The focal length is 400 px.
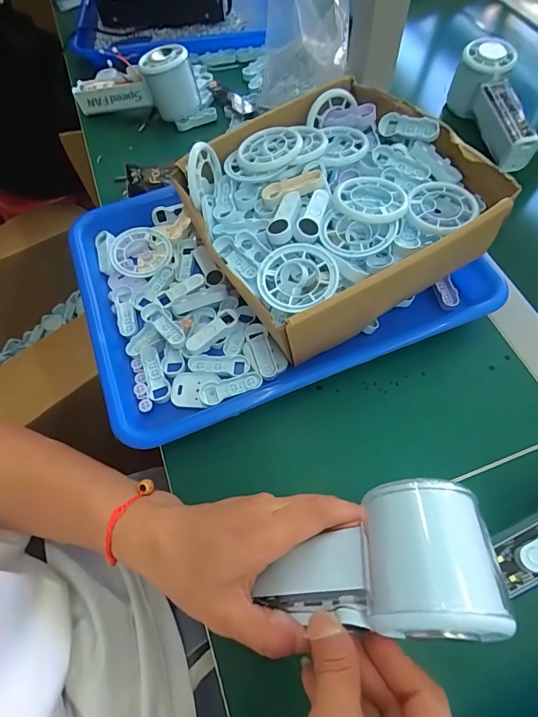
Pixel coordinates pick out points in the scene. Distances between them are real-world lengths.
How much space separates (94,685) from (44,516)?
11.1 centimetres

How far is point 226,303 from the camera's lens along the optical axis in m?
0.353

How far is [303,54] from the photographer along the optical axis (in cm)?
39.0

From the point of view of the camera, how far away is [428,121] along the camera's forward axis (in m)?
0.324

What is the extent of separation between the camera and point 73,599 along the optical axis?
0.960ft

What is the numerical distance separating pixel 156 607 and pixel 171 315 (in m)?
0.240

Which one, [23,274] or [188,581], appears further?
[23,274]

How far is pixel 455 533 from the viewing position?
16.9 cm

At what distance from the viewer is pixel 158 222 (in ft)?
1.330

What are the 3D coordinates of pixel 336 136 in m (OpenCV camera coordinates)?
(0.060, -0.198, 0.355)

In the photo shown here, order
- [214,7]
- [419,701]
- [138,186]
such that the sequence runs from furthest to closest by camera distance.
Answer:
[214,7], [138,186], [419,701]

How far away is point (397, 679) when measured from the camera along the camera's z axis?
17.4cm

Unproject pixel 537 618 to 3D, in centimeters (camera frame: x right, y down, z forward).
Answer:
(18.1, 17.5, 26.8)

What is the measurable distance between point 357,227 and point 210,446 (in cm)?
20.3

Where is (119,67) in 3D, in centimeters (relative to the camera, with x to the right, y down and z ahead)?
(-18.5, -36.0, 49.3)

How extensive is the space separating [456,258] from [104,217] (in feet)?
1.054

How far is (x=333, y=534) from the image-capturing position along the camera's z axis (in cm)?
21.6

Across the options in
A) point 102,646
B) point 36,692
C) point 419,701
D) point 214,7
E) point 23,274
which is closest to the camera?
point 419,701

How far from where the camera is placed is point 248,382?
323mm

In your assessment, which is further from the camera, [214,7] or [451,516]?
[214,7]

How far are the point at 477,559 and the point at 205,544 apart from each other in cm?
13.6

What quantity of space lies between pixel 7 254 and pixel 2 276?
0.045m

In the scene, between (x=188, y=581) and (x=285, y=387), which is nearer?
(x=188, y=581)
